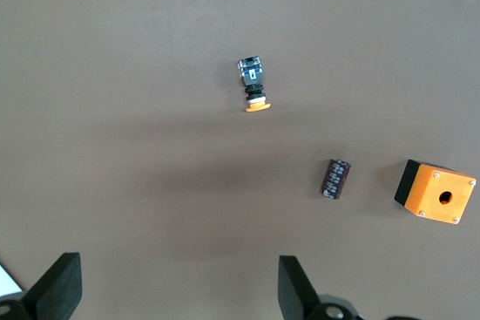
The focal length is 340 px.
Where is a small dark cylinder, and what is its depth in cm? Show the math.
Position in the image: (336, 179)
Endpoints: (328, 197), (341, 160)
Size in the image = √((341 − 328)² + (197 − 160)²) = 39 px
True size ≈ 6.5 cm
Depth = focal length × true size ÷ size in the image = 340 × 6.5 ÷ 39 = 56.7 cm
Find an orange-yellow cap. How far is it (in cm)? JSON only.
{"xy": [258, 106], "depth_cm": 50.9}
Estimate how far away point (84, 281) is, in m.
0.61
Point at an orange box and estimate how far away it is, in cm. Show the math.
Position in the image: (436, 191)
Endpoints: (425, 218), (442, 169)
Size in the image = √((442 − 425)² + (218 − 169)²) = 52 px
True size ≈ 8.1 cm
Depth = focal length × true size ÷ size in the image = 340 × 8.1 ÷ 52 = 53.0 cm
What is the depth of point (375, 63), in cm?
52.9
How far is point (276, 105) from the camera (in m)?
0.54
